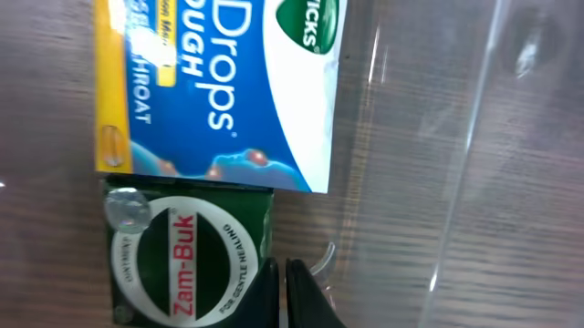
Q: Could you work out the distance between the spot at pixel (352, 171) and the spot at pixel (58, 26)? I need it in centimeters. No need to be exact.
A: approximately 14 centimeters
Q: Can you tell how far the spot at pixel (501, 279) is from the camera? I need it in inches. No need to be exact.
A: approximately 6 inches
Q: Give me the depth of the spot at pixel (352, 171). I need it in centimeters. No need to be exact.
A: approximately 14 centimeters
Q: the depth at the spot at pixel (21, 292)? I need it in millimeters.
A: approximately 145 millimeters
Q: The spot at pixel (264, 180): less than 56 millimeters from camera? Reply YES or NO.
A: NO
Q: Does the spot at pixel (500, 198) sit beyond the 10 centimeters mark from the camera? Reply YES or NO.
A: YES
